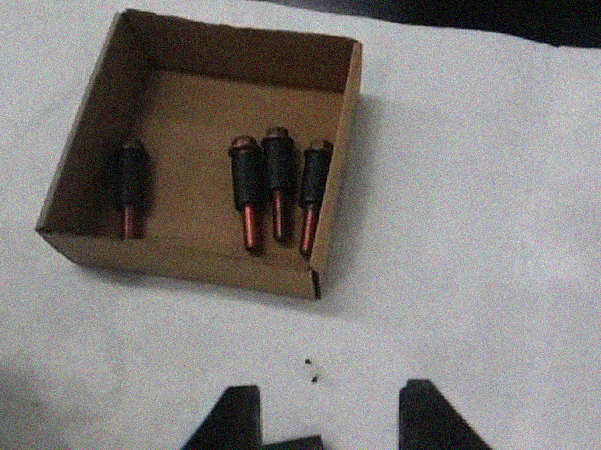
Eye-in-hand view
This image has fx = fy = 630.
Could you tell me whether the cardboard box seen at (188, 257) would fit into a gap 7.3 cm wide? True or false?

false

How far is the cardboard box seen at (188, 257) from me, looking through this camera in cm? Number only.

32.2

